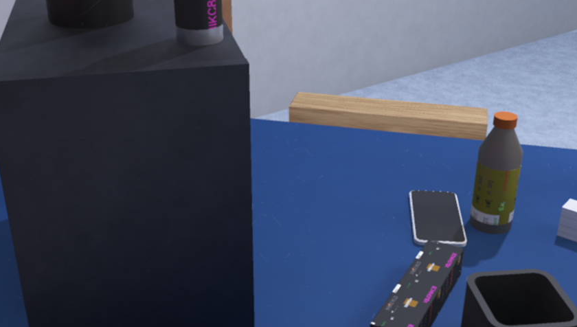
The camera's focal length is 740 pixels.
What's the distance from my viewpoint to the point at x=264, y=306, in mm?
875mm.
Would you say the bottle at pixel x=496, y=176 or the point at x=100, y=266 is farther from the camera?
The bottle at pixel x=496, y=176.
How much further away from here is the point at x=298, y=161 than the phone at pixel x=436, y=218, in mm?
179mm.
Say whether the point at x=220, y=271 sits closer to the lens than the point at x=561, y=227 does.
Yes.
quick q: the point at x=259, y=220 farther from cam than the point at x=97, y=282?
Yes.
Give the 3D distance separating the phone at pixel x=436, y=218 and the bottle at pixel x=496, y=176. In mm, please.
108mm.
